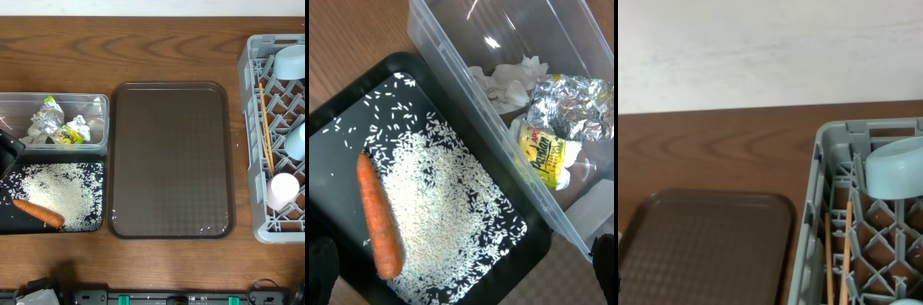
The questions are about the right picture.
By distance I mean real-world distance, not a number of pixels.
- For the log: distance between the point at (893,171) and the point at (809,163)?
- Just about 19.9 cm.
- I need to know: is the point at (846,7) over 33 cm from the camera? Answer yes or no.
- yes
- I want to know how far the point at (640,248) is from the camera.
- The depth is 56.1 cm.
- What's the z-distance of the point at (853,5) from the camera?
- It's 47.9 cm away.
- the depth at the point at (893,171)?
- 38.5 cm or so.
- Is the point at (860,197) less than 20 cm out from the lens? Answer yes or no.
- no
